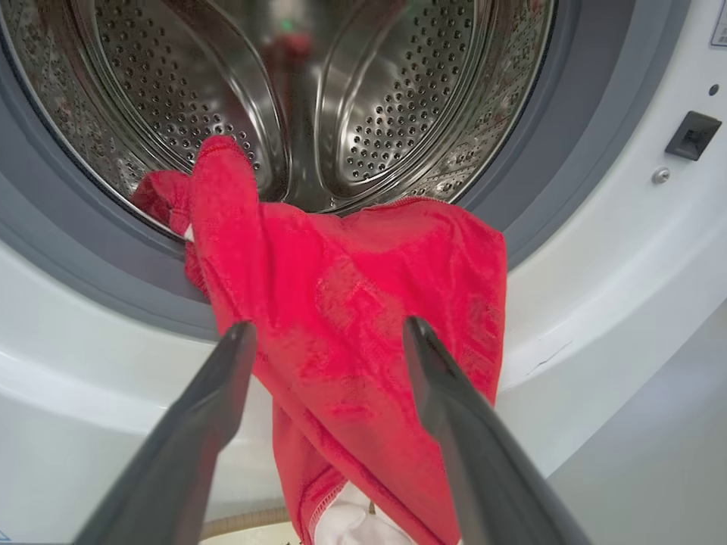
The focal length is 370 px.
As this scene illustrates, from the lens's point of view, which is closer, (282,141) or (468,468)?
(468,468)

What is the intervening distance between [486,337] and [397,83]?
16.12 inches

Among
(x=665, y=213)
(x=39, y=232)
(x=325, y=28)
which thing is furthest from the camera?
(x=325, y=28)

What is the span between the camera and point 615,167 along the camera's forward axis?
19.6 cm

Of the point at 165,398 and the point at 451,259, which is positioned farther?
the point at 165,398

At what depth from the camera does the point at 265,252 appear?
170 mm

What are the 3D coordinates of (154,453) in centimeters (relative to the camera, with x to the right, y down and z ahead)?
(-3.5, 3.1, 6.1)

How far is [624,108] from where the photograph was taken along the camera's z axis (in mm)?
173

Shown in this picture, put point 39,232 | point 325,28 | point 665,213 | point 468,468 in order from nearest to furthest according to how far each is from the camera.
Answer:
point 468,468
point 39,232
point 665,213
point 325,28

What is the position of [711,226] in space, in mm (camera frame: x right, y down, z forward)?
(194, -26, 210)

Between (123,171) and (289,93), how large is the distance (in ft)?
0.734

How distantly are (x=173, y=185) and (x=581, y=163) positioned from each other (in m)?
0.240

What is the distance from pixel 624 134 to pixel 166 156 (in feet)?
1.657

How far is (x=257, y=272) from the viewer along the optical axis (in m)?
0.166

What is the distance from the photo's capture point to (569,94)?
18.9 centimetres

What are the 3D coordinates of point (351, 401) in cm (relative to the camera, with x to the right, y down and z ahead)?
(-0.6, 6.0, 17.2)

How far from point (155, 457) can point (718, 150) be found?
0.278 metres

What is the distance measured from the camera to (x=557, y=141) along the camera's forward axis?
0.631 ft

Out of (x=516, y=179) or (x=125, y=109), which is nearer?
(x=516, y=179)

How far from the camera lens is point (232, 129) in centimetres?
48.6

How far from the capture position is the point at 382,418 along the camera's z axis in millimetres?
173

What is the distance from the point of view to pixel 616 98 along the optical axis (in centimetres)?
17.0

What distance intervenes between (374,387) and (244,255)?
0.085 m
